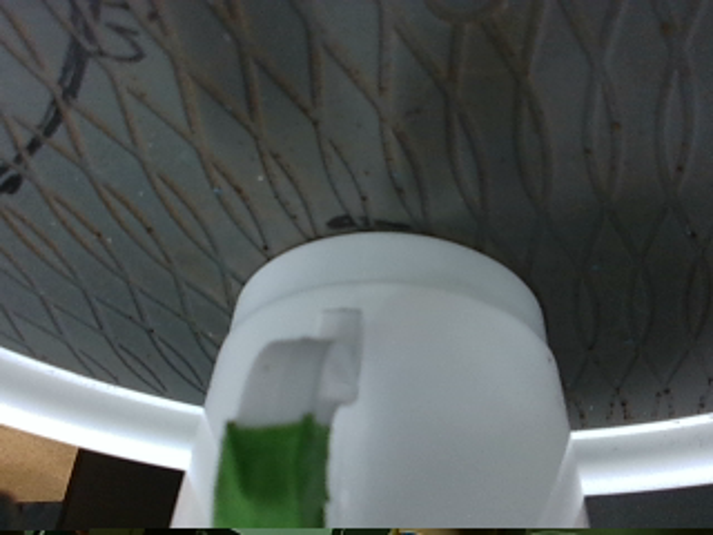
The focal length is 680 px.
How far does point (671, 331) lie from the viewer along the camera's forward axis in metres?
0.14

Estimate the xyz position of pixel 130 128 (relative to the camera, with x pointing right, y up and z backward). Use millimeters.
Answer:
(-36, 21, -104)

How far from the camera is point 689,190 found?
0.354 feet

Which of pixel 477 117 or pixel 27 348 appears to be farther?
pixel 27 348

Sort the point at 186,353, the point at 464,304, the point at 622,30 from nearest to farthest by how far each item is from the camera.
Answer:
the point at 622,30
the point at 464,304
the point at 186,353

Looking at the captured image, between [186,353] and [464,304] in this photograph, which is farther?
[186,353]

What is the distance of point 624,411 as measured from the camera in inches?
6.39

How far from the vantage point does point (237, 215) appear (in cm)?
11.9

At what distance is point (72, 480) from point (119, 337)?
400 millimetres

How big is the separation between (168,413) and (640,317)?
11.2cm

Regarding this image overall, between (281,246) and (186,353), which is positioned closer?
(281,246)

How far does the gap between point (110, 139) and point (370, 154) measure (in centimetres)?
4.0

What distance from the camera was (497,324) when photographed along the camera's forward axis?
11.3 cm

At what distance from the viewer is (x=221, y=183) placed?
113mm

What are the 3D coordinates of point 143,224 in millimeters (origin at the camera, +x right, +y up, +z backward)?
(-40, 8, -122)

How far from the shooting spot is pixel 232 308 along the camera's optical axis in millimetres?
140

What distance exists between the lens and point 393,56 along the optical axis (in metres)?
0.09

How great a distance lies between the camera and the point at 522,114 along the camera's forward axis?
9.8 centimetres

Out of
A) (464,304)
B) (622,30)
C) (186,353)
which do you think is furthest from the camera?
(186,353)

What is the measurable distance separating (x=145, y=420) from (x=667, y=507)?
2.019 ft

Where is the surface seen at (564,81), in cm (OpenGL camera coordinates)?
(2.7, 2.5, -9.3)

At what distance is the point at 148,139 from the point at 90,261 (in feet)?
0.12

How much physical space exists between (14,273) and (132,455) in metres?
0.06
